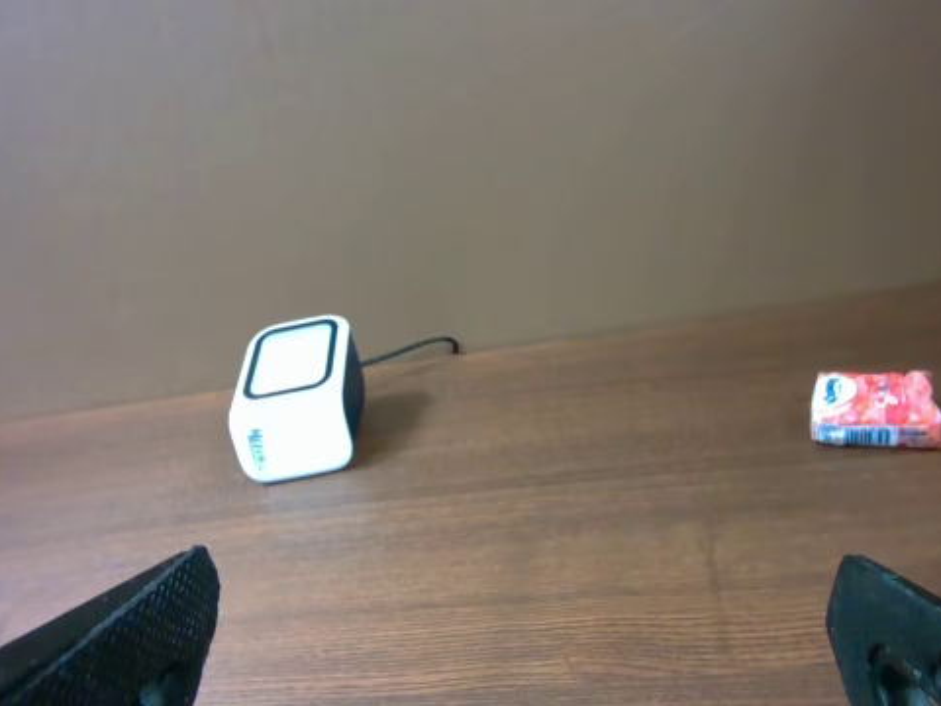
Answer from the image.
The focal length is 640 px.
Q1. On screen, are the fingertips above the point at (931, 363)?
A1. no

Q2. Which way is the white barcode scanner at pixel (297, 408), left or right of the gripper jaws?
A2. left

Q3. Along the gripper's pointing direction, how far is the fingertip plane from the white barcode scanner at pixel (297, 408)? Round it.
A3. 34 centimetres

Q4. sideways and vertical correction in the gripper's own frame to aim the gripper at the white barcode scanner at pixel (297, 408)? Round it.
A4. left 17 centimetres, down 16 centimetres

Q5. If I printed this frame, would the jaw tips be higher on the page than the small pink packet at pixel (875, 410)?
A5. no

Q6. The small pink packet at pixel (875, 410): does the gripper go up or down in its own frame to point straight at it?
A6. down

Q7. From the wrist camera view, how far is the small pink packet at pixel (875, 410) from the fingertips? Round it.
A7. 37 centimetres

